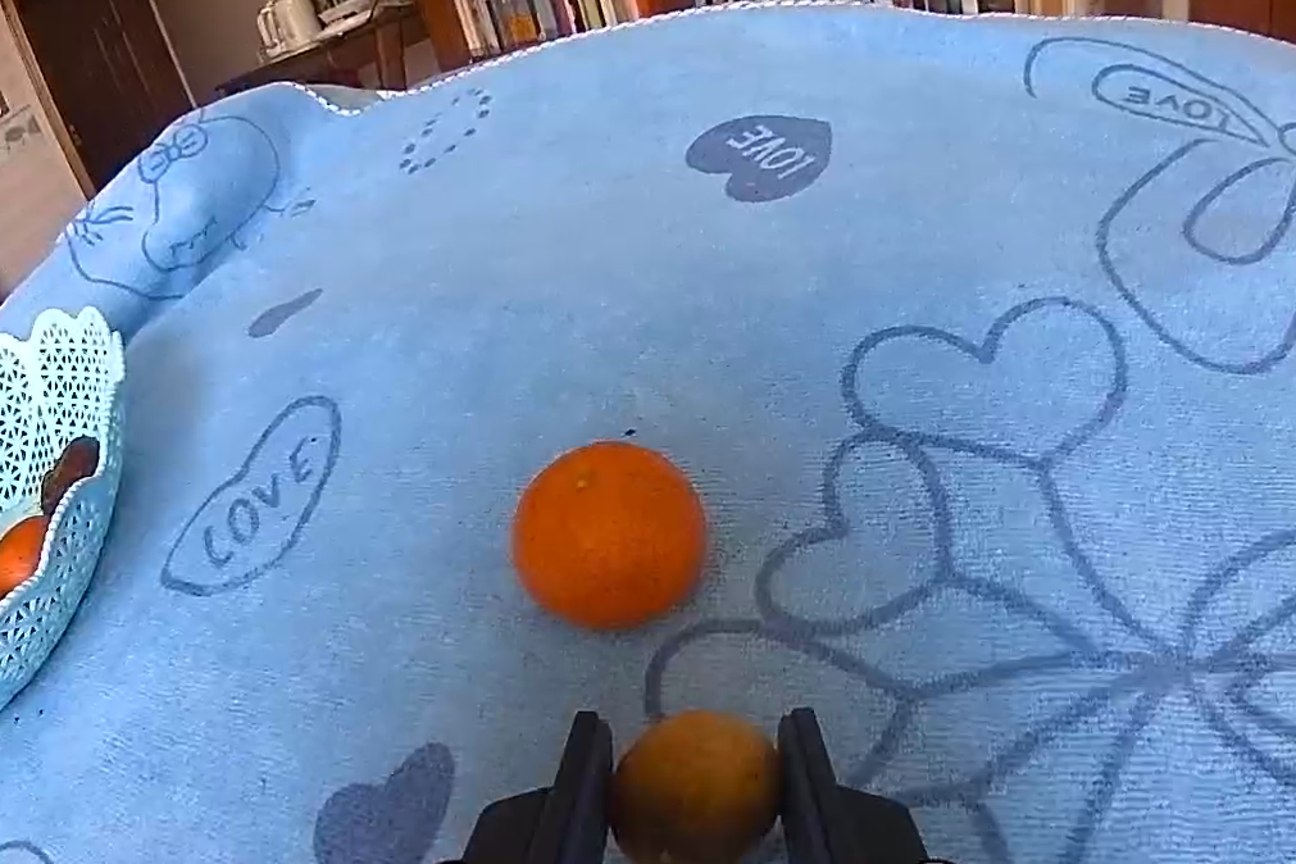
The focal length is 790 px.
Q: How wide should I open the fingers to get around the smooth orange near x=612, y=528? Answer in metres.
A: 0.040
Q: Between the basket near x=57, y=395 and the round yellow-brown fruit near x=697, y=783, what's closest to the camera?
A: round yellow-brown fruit
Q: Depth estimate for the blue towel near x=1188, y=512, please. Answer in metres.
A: 0.151
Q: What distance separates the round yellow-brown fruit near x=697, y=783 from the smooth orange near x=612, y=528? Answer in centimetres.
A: 6.0
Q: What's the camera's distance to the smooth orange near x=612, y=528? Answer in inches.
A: 6.0
